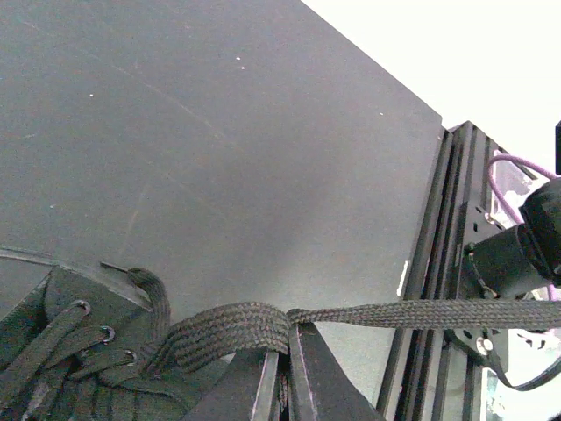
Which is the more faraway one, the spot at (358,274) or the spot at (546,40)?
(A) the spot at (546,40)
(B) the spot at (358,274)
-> (A)
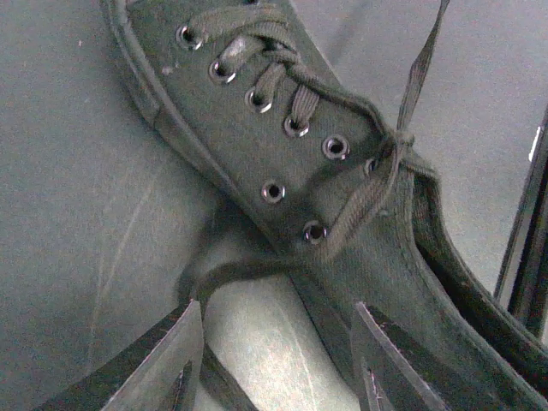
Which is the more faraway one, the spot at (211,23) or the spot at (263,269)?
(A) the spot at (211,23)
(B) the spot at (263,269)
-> (B)
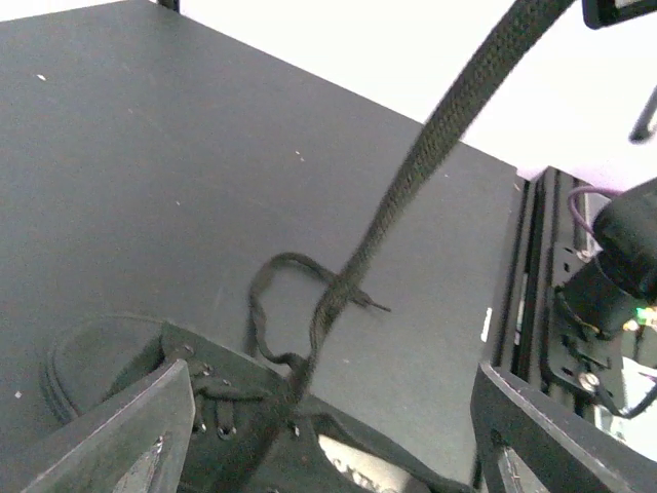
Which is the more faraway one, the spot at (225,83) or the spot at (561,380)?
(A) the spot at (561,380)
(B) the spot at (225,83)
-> (B)
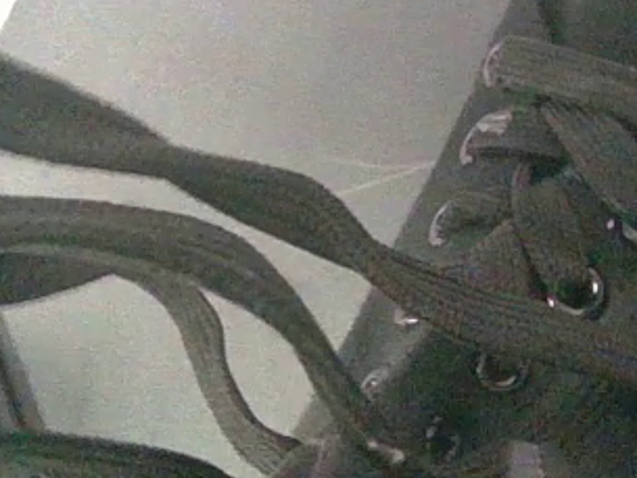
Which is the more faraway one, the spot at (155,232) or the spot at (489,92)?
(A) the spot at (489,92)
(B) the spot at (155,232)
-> (A)
